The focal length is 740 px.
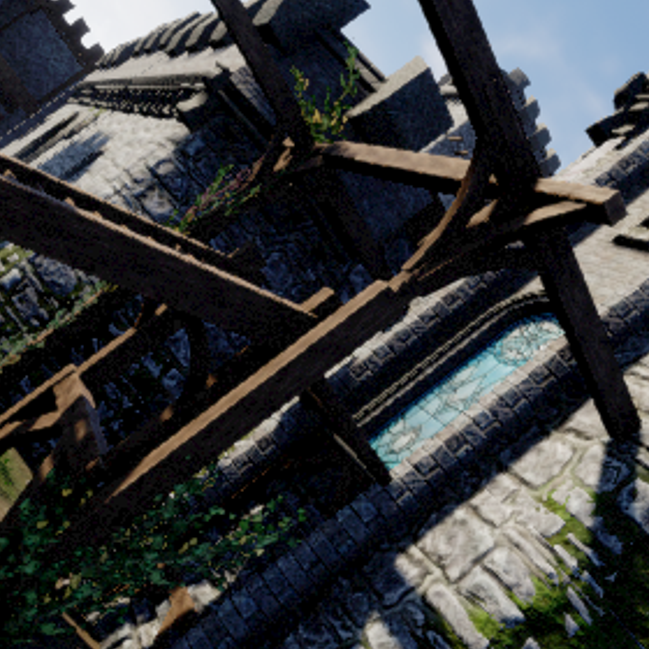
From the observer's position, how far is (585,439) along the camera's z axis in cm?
933

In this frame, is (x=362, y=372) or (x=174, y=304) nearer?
(x=174, y=304)

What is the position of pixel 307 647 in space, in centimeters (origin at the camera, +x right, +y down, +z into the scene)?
(-22, 401, 883)

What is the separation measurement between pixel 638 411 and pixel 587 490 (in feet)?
4.34

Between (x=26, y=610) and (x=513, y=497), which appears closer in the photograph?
(x=26, y=610)

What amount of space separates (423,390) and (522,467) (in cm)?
287

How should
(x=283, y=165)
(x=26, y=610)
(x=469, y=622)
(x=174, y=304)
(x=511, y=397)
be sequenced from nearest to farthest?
(x=26, y=610) < (x=174, y=304) < (x=469, y=622) < (x=511, y=397) < (x=283, y=165)

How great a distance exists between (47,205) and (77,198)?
306 cm

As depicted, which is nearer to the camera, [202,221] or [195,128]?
[202,221]

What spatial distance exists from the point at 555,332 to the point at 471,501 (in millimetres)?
3476

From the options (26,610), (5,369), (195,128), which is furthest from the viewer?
(195,128)

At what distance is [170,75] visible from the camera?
21881 millimetres

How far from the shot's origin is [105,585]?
6.81 m

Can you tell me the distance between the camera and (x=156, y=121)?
20284 millimetres

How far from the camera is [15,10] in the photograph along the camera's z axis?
56.2 meters

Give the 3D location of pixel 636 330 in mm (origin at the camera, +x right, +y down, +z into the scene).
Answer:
(4196, 126, 10180)

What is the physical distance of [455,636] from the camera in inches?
318

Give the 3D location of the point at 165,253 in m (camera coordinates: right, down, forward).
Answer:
(-1.60, -0.67, 7.45)

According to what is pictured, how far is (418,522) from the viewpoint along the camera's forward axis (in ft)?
31.5

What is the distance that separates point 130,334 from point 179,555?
14.5 ft

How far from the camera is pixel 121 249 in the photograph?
23.9ft

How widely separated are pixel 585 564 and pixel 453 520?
1732mm

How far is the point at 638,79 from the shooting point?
15.4 metres
